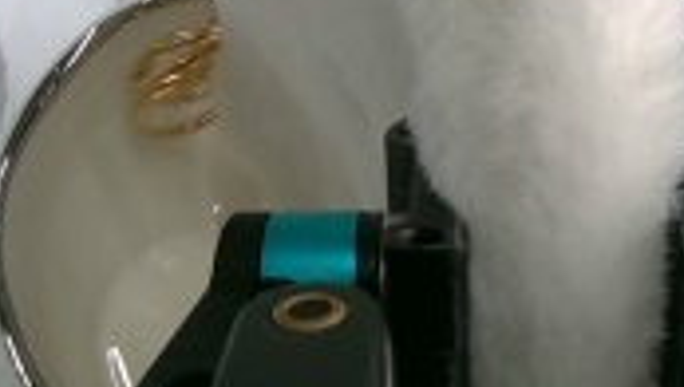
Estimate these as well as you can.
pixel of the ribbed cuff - not in the image
